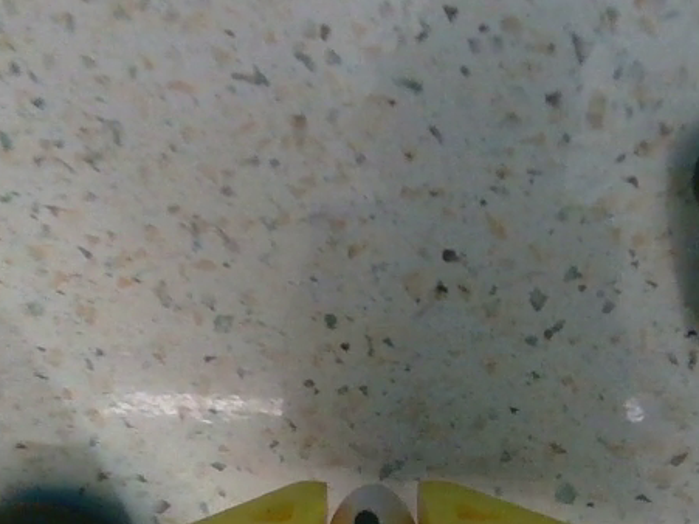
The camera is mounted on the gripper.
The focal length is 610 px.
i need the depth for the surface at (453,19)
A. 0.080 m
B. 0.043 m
A.
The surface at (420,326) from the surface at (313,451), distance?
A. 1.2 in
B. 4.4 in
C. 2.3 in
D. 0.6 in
A.
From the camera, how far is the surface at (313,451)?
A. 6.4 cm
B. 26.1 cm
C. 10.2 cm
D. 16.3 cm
C.
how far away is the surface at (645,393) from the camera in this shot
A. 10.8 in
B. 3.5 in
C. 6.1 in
B.
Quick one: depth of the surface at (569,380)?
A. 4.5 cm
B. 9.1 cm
B.
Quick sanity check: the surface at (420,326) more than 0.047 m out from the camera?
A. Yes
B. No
A.
